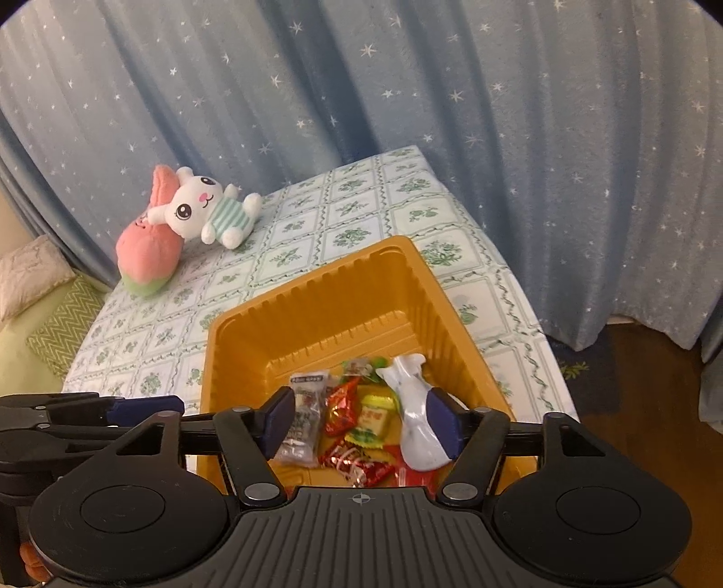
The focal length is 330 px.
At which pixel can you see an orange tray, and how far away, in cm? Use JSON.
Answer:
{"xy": [316, 298], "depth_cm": 32.2}

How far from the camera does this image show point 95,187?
0.881m

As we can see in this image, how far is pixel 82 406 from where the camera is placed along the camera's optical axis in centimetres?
14.9

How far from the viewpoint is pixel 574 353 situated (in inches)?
37.67

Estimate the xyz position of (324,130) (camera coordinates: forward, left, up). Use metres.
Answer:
(0.612, 0.072, 0.369)

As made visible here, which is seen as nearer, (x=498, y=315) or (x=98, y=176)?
(x=498, y=315)

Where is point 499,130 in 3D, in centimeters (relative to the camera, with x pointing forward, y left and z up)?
(59.0, -29.2, 38.1)

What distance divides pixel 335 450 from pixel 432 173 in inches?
17.52

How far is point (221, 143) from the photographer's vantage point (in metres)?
0.713

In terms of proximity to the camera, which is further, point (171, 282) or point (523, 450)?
point (171, 282)

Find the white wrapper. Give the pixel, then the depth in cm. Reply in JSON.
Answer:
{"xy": [416, 407], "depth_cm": 21.5}

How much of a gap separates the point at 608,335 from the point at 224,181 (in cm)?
129.8

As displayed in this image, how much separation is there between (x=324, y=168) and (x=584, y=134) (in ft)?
1.799

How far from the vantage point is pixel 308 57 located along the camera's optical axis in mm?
552

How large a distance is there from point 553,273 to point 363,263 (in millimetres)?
725

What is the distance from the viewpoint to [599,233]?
0.623 meters

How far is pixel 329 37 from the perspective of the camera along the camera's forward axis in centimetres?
51.9

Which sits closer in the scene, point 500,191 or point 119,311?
point 119,311

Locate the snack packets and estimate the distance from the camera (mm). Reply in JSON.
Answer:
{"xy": [352, 416], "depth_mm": 254}

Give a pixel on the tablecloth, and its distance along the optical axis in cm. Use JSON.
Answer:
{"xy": [353, 217], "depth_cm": 48.7}

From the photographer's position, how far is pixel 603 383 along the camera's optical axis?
860 mm
